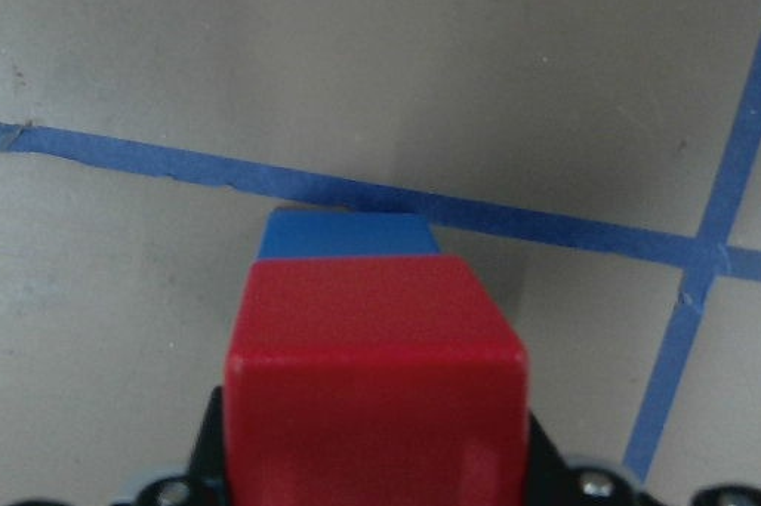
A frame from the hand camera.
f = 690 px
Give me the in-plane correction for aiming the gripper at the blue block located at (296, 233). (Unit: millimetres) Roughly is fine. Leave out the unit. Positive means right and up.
[-16, 37]
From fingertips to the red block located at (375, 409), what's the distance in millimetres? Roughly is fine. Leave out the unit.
45
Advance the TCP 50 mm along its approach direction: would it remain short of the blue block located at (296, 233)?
no
